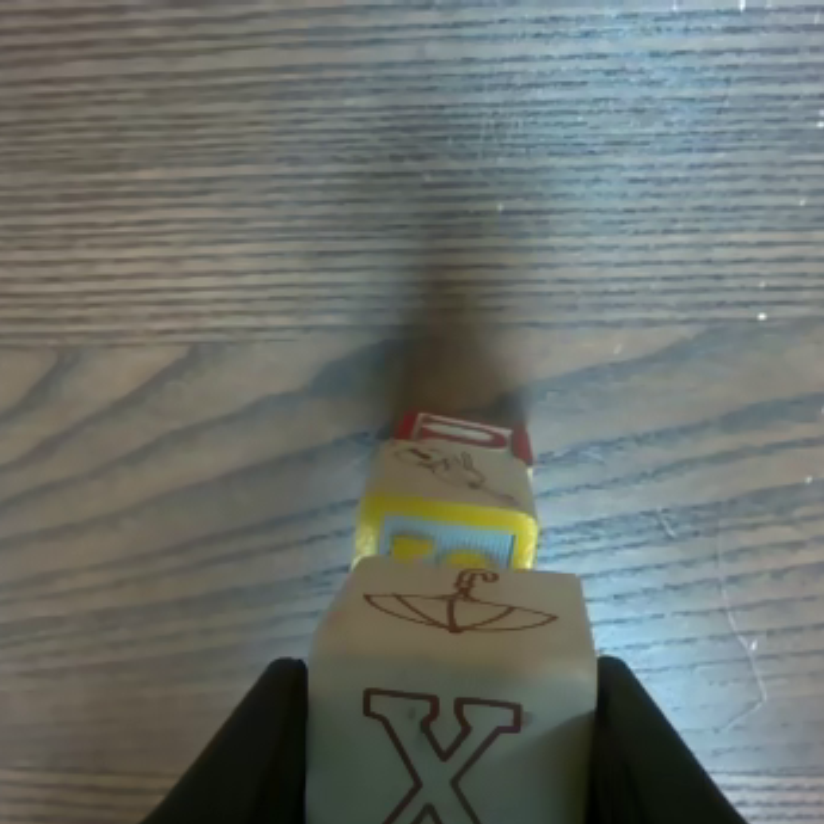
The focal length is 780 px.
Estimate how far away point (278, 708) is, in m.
0.078
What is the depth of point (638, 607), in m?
0.194
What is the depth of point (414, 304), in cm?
17.9
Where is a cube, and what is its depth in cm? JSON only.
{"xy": [452, 677], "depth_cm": 8.1}
